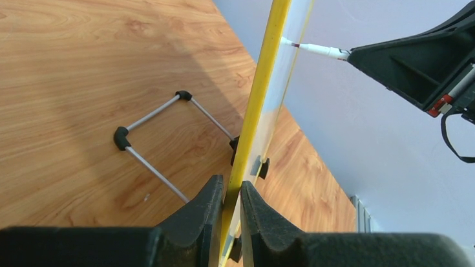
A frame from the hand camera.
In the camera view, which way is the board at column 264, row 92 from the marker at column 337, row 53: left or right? left
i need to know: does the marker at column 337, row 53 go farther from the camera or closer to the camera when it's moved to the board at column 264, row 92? closer
